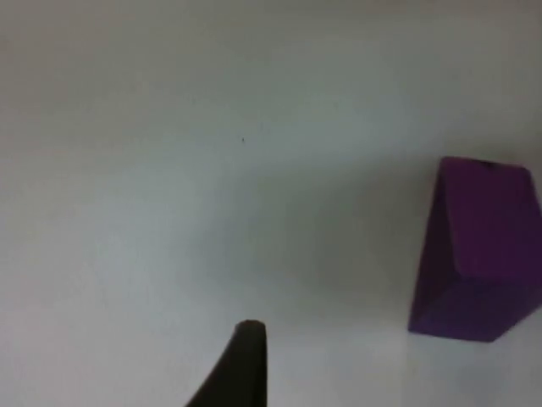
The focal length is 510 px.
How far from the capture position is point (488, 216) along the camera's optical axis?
15.6 cm

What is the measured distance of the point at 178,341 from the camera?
0.175 meters

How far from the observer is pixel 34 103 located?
161 millimetres

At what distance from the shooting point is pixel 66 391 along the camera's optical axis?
0.175 meters

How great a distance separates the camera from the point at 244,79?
0.537 ft

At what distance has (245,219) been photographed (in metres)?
0.170

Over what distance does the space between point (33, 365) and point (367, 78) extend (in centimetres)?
14.5

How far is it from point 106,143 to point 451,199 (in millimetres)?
109

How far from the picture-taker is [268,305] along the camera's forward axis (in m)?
0.175

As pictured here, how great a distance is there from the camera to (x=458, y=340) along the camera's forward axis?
0.180 m

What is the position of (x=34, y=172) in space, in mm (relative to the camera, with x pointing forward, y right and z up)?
(164, -74, 14)

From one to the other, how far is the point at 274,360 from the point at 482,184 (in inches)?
3.52

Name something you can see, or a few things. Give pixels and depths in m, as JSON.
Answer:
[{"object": "purple triangular block", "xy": [474, 249], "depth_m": 0.149}]

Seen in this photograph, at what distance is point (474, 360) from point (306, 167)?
0.295 feet

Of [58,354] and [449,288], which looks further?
[58,354]

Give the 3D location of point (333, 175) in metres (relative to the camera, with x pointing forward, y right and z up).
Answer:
(0.169, 0.021, 0.014)
